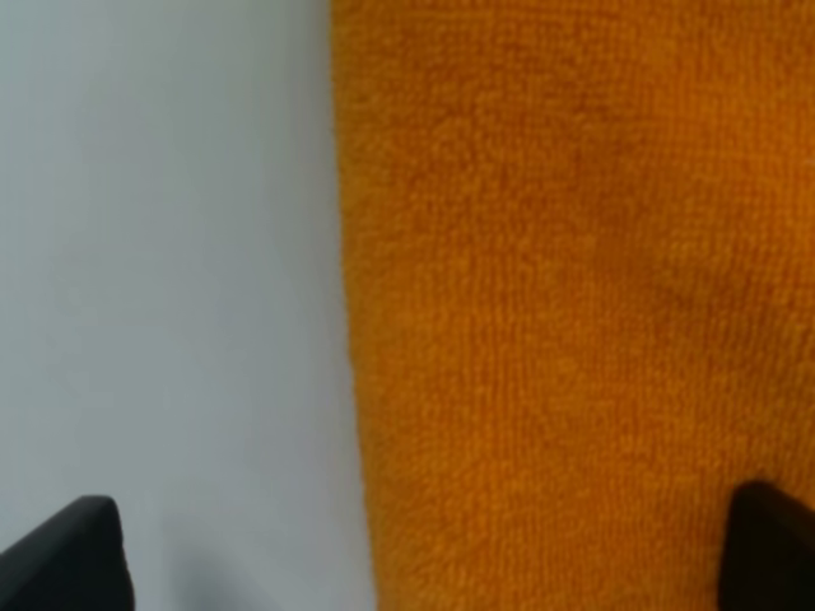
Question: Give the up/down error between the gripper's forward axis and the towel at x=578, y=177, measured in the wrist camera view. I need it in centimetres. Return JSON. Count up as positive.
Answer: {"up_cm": 4.8}

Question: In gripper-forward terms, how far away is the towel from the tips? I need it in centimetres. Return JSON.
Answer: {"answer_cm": 0.8}

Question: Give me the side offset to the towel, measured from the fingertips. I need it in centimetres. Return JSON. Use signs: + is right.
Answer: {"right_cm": 2.1}

